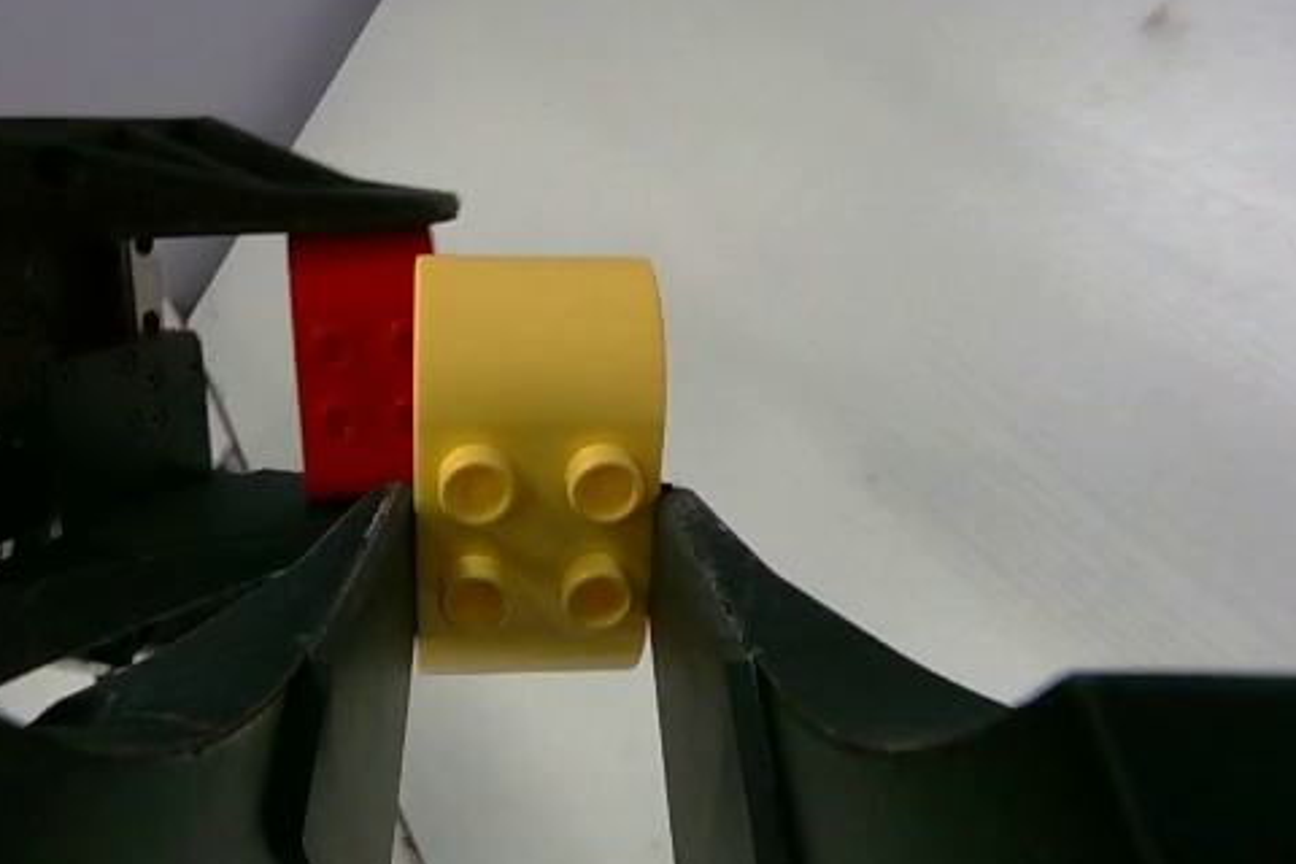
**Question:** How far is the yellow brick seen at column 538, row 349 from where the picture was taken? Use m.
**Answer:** 0.135 meters

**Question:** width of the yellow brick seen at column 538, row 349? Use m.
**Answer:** 0.031 meters

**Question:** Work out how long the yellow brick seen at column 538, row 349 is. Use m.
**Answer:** 0.055 meters

